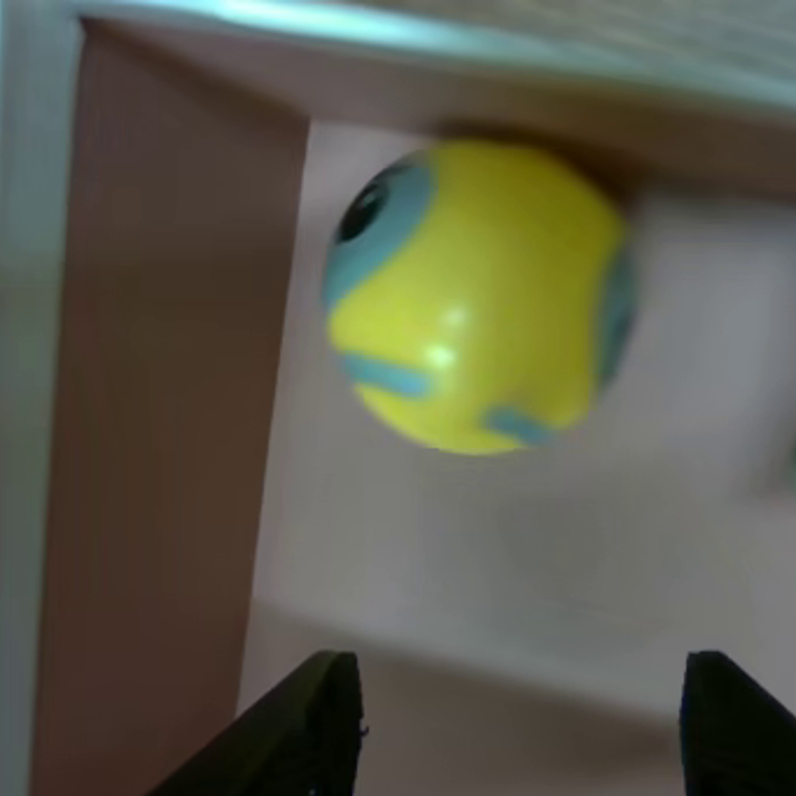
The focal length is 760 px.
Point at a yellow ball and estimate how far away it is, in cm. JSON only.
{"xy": [479, 276], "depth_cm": 11.5}
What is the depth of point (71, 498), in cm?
12.4
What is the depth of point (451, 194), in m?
0.117
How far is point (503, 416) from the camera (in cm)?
12.5
